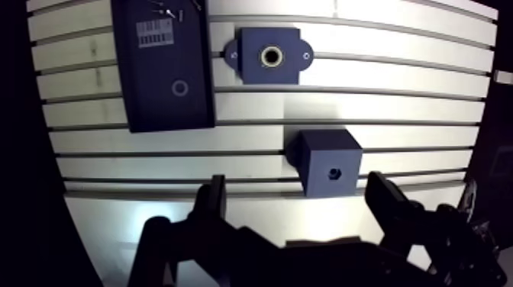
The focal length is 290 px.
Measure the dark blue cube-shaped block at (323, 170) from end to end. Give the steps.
Physical size ≈ 9.8 cm
Edge pixels: (323, 130), (323, 197)
Apparent size = 197 - 130 = 67 px
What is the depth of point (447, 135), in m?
0.442
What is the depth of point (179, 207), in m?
0.476
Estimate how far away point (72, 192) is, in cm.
47.6
